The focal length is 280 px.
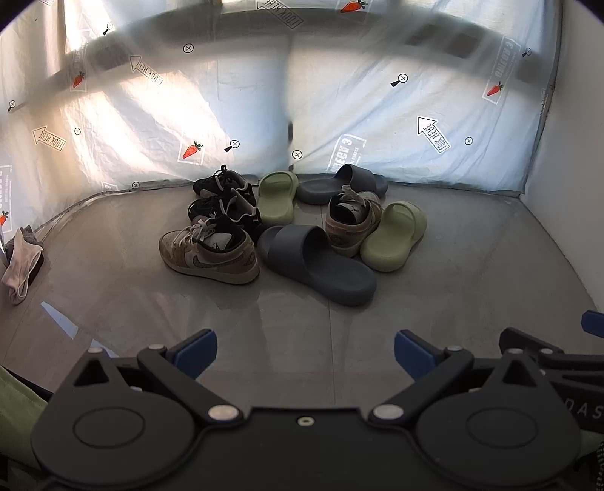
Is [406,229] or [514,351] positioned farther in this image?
[406,229]

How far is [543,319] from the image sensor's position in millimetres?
471

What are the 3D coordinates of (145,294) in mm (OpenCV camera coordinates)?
(-340, 67, 519)

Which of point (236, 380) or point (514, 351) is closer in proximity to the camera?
point (514, 351)

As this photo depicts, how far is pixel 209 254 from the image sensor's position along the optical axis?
0.49m

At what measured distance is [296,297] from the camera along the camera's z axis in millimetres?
524

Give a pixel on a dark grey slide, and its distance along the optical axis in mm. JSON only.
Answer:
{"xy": [321, 264], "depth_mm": 538}

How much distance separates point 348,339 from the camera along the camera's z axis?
1.509 feet

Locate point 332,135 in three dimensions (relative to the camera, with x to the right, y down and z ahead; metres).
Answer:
(0.072, -0.357, 0.736)

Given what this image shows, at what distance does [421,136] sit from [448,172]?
175 mm

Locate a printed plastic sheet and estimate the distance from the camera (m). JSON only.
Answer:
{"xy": [378, 113], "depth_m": 0.680}

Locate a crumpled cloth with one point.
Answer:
(23, 261)

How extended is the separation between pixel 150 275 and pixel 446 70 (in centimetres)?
91.2

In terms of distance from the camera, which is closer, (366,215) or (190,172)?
(366,215)

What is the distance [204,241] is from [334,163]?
0.47 m

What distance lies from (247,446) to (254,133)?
0.80 meters

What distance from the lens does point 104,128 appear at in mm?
653

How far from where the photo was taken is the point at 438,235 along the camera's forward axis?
26.31 inches

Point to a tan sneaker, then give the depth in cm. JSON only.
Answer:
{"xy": [211, 253], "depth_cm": 48.7}

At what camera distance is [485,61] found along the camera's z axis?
511 mm

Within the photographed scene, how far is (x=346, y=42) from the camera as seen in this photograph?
0.54 m
